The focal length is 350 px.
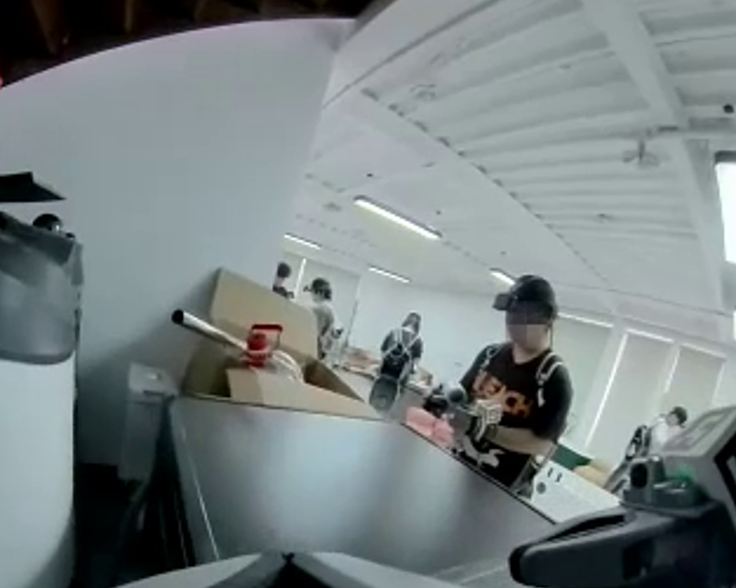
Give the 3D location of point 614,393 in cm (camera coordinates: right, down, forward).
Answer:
(402.6, 137.7, 524.7)

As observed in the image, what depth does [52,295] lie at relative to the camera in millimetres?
258

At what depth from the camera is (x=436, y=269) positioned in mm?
5934

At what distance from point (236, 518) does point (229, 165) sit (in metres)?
1.546

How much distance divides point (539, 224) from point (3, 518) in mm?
4529

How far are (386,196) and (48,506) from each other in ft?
15.025

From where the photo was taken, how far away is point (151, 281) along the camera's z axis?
4.416 feet

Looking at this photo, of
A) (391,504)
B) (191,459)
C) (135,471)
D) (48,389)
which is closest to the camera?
(48,389)

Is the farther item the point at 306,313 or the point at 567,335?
the point at 567,335

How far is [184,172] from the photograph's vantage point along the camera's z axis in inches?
54.73

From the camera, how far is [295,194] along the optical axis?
5.732ft

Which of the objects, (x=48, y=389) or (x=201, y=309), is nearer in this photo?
(x=48, y=389)

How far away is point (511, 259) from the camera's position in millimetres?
5462

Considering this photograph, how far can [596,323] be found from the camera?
5.865 meters

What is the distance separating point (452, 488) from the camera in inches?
21.74

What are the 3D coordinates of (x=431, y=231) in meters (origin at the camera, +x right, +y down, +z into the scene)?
(0.763, -0.751, 4.439)

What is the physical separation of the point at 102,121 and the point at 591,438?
6858 millimetres

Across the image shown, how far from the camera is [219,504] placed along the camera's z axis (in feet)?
0.959

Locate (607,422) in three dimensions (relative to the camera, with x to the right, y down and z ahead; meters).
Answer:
(3.924, 1.811, 5.149)

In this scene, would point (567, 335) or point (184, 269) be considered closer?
point (184, 269)

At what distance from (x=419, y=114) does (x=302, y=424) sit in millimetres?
2703

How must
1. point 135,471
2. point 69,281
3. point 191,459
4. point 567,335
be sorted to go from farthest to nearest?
point 567,335 → point 135,471 → point 191,459 → point 69,281

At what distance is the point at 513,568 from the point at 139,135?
168.3 cm
